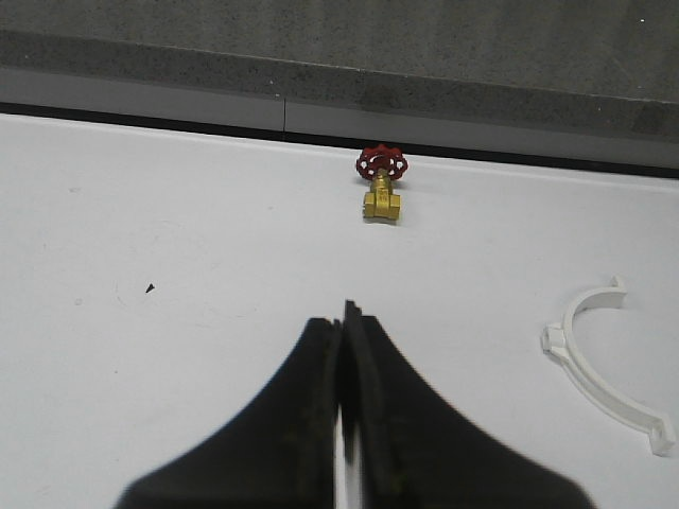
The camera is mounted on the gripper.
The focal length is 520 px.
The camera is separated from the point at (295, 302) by 42.2 cm.
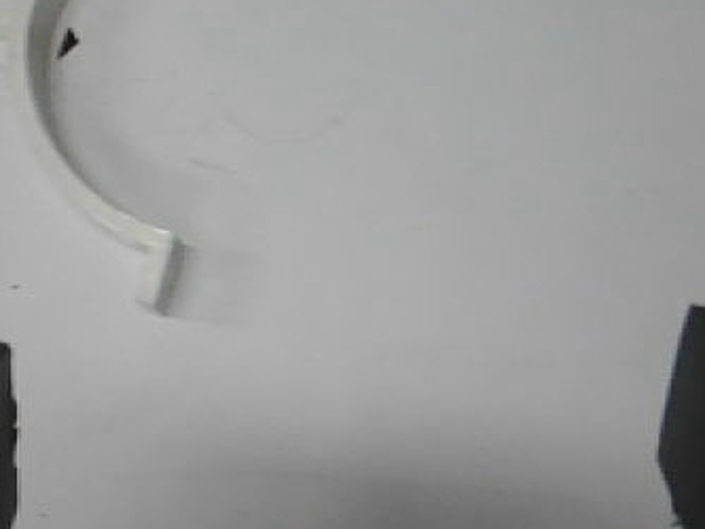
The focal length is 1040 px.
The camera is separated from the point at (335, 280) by 30.2 cm.
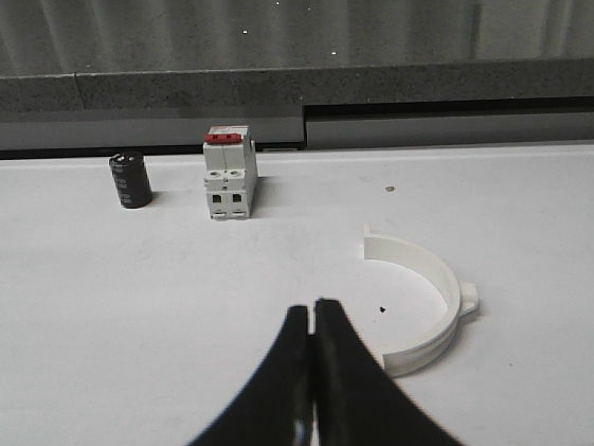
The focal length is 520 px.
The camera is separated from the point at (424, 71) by 50.8 cm.
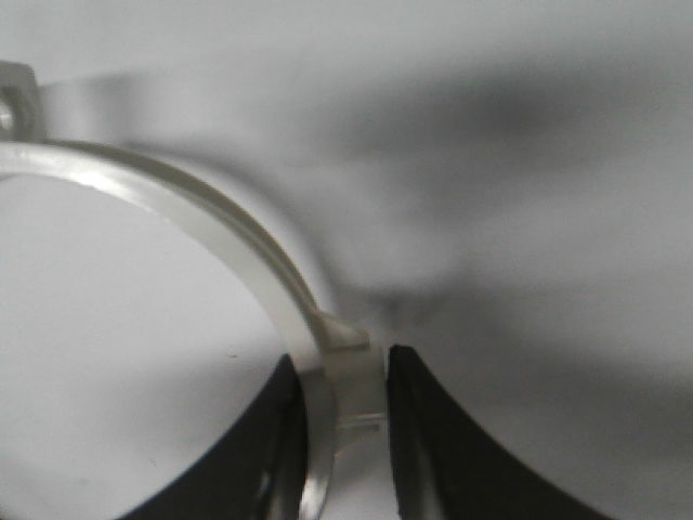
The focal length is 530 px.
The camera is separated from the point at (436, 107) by 13.4 cm.
